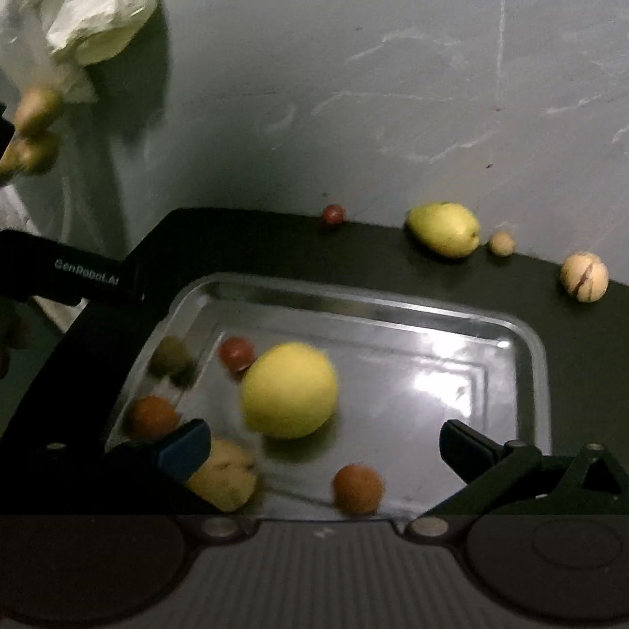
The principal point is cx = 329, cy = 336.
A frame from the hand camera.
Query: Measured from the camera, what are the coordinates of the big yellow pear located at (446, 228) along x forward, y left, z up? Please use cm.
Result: 28.3, -10.1, 9.5
